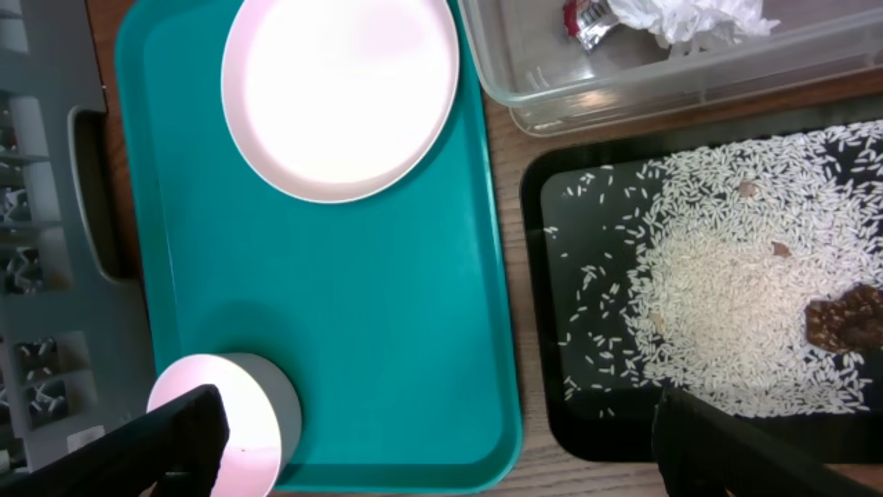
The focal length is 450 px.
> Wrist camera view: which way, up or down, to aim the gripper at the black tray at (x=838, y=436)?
Head down to aim at the black tray at (x=838, y=436).
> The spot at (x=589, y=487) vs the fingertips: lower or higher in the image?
In the image, the spot at (x=589, y=487) appears lower than the fingertips.
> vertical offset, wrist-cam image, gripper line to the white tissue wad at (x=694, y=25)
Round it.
Go 3 inches up.
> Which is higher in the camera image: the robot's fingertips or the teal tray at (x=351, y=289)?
In the camera image, the teal tray at (x=351, y=289) appears higher than the robot's fingertips.
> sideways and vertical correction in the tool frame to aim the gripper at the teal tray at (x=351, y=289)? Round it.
In the tool frame, pointing the fingers straight at the teal tray at (x=351, y=289) calls for a shift of 3 inches to the left and 4 inches down.
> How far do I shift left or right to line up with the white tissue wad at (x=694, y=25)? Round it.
About 5 inches to the right, I think.
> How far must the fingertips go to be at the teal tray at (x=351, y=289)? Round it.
About 10 inches.
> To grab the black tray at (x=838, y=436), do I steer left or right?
Should be right.
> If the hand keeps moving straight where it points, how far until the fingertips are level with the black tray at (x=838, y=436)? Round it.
Approx. 5 inches.
